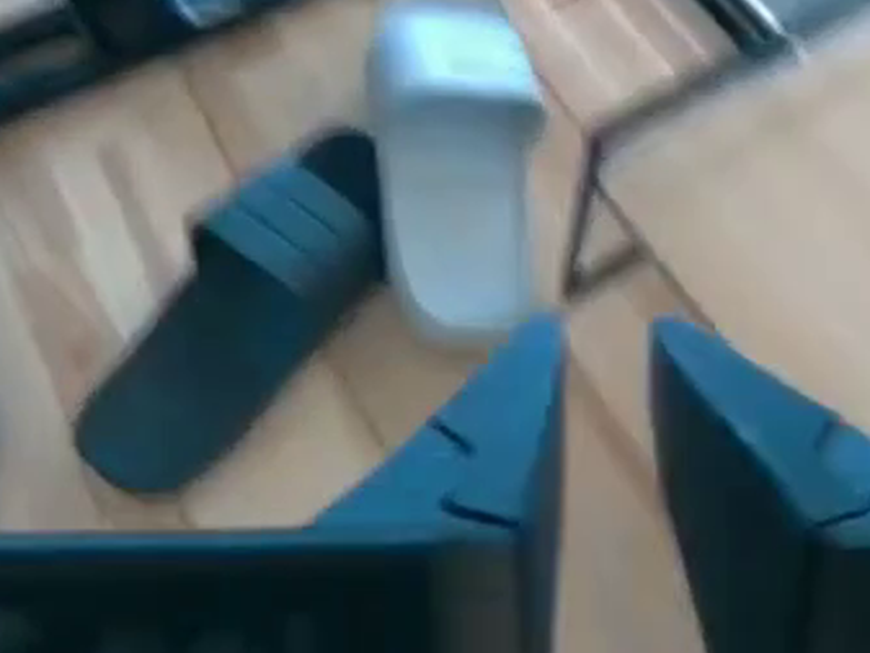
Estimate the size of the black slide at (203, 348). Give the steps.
True span ≈ 22.5 cm
Edges: (95, 470), (373, 158)
Span in pixels = sqrt((373 - 95)^2 + (470 - 158)^2) = 418 px
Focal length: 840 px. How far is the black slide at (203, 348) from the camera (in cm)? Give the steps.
Depth = focal length * true span / span in pixels = 840 * 22.5 / 418 = 45.2 cm
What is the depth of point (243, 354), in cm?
46.1
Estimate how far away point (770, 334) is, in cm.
34.8
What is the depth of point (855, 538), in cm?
5.5
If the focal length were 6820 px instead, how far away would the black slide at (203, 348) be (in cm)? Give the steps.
Depth = focal length * true span / span in pixels = 6820 * 22.5 / 418 = 367.1 cm
